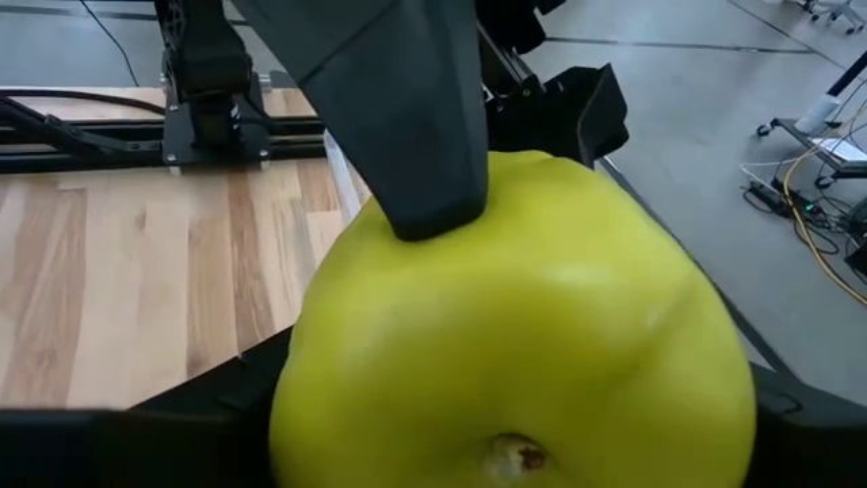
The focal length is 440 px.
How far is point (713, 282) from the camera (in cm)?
190.1
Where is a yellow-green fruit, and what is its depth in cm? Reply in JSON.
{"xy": [516, 354], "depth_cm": 5.4}
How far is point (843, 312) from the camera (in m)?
1.960
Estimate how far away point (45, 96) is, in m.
0.594
